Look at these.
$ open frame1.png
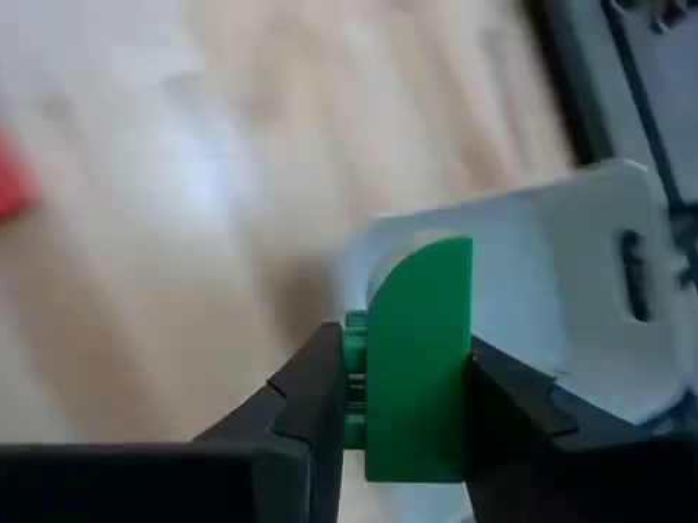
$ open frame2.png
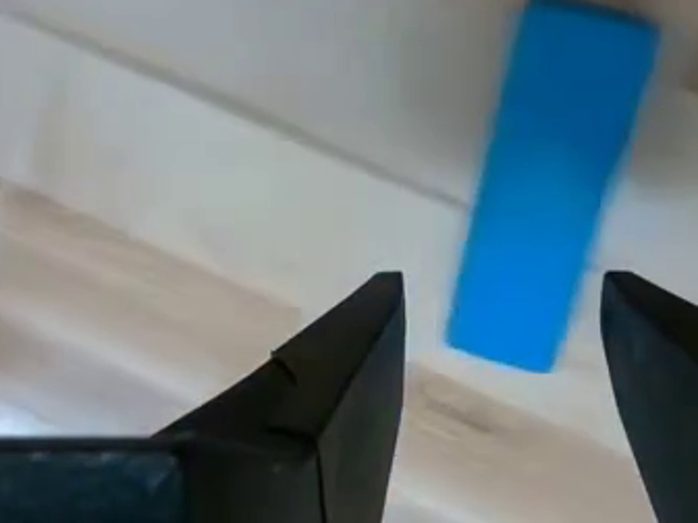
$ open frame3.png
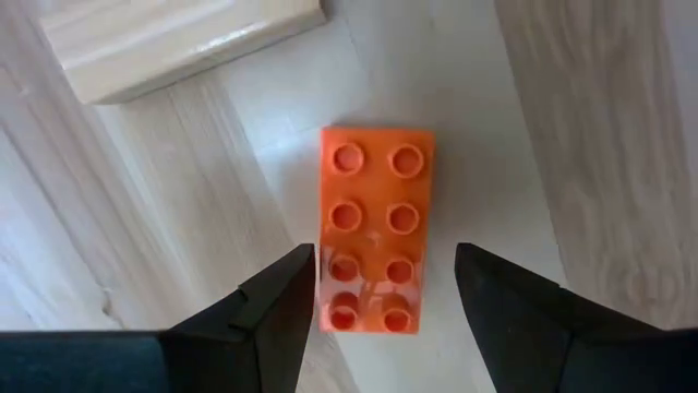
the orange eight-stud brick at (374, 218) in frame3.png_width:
3 cm.
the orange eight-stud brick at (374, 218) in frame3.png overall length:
6 cm.
